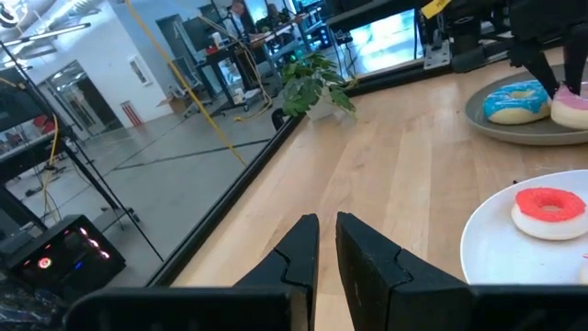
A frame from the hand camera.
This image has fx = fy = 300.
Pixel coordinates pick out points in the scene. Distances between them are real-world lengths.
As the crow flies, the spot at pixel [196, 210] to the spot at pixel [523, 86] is 2.40 m.
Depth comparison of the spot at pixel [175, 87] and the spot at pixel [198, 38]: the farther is the spot at pixel [175, 87].
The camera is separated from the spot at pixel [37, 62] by 4.58 m.
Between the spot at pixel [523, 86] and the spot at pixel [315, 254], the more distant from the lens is the spot at pixel [523, 86].
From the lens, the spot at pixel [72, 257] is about 1.89 m away.
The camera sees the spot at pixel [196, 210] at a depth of 2.46 m.
